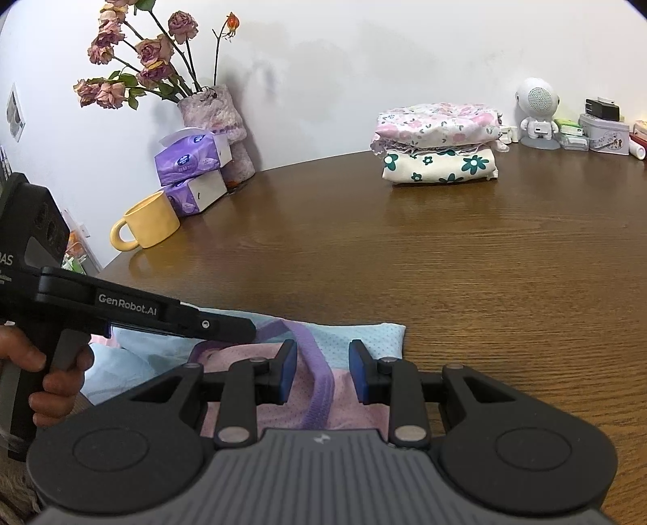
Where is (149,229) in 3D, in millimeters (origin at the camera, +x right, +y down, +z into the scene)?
(-321, -81, 487)

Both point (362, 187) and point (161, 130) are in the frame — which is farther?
point (161, 130)

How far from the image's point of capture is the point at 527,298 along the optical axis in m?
0.18

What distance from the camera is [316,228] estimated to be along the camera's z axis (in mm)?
358

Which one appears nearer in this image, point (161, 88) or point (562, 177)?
point (562, 177)

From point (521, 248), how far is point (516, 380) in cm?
13.6

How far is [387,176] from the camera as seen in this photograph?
38.1cm

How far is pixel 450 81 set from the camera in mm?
462

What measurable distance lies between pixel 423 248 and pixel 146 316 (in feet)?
0.75

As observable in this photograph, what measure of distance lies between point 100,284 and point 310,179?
0.45 meters

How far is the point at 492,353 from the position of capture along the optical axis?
6.21 inches

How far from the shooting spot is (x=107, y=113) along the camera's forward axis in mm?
767

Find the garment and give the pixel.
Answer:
(352, 335)

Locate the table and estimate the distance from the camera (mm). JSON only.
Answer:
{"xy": [465, 259], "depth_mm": 236}

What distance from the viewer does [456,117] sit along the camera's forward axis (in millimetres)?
320

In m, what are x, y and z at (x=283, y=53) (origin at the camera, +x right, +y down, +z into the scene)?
(-0.086, -0.479, 0.528)

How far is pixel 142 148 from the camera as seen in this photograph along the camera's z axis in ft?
2.69

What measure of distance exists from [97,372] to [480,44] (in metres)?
0.77

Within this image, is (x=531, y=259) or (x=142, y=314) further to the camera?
(x=531, y=259)
